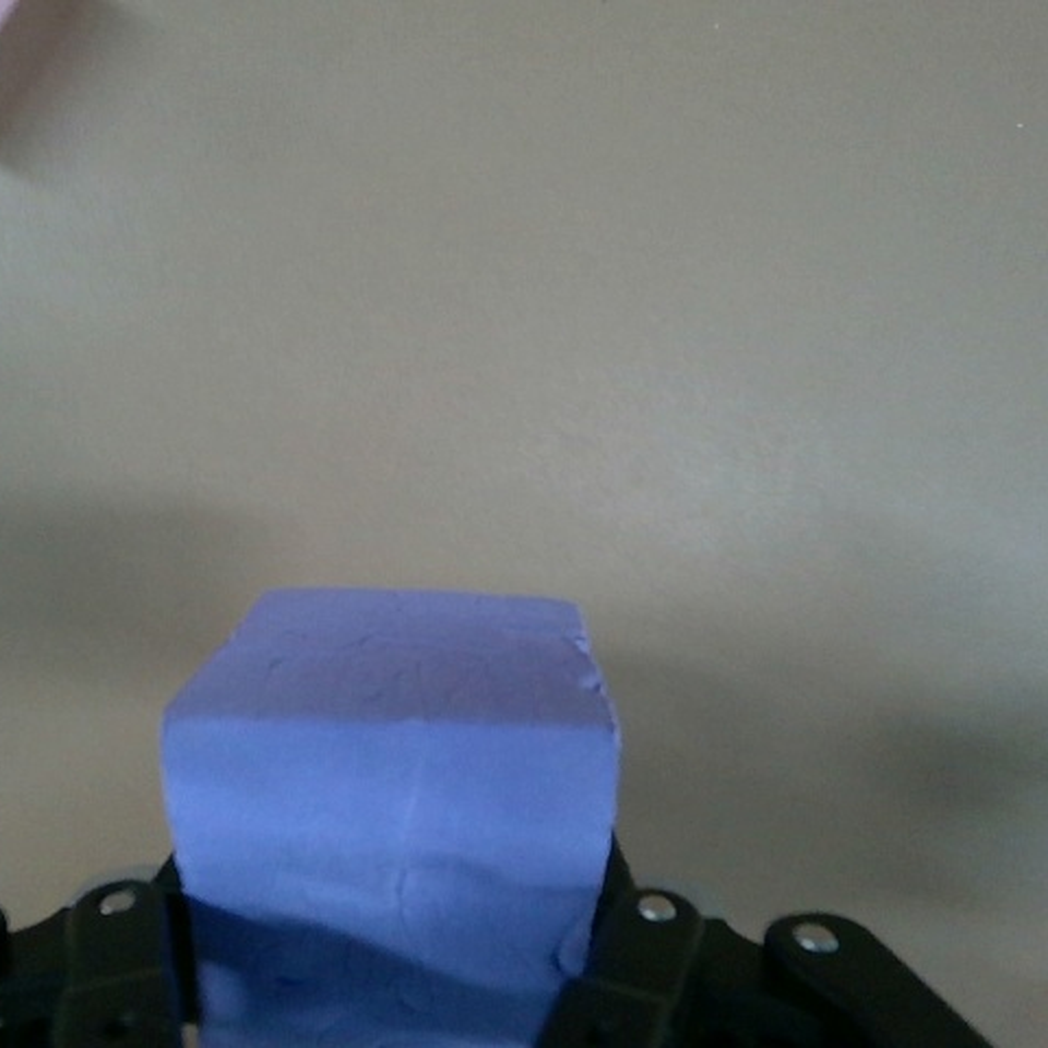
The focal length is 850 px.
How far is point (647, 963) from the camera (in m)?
0.102
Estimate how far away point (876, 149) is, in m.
0.322
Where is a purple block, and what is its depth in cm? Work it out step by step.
Location: (391, 763)
Opposite edges: (169, 818), (612, 818)
Span in pixels = 612 - 169 = 443 px
Physical span ≈ 5.8 cm
Distance from the camera = focal length × physical span / span in pixels = 850 × 5.8 / 443 = 11.1 cm
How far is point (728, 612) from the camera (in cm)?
33.7
